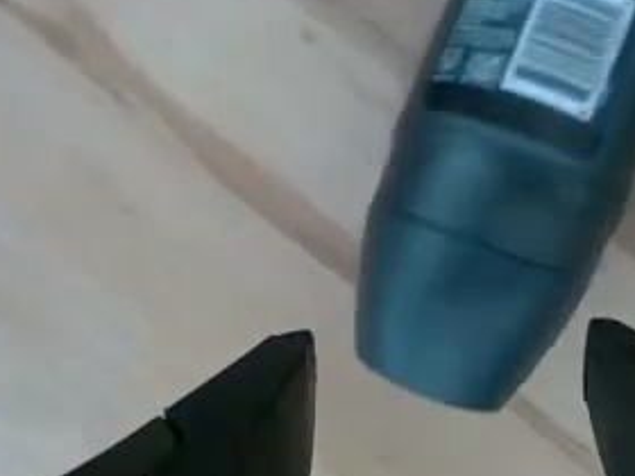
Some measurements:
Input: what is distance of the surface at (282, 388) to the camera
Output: About 8.4 centimetres.
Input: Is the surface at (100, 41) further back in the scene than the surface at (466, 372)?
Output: Yes.
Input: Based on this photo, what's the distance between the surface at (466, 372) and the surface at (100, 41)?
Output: About 12.5 centimetres.
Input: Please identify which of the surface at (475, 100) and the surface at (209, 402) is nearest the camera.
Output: The surface at (209, 402).
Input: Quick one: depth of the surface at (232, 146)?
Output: About 18.1 centimetres.
